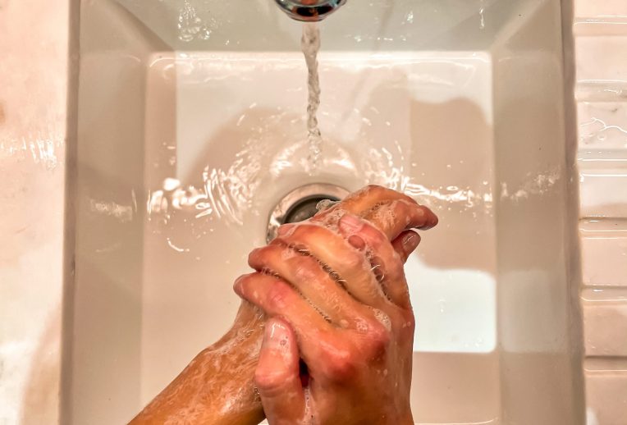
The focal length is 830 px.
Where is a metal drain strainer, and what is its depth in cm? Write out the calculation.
Position in the image: (302, 204)
Edge pixels: (267, 224), (337, 185)
Size in pixels = √((337 - 267)² + (224 - 185)²) = 80 px
Real size ≈ 8.0 cm
Depth = focal length × real size / size in pixels = 830 × 8.0 / 80 = 83.0 cm
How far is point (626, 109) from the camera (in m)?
0.667
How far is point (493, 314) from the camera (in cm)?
81.9
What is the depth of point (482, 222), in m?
0.825
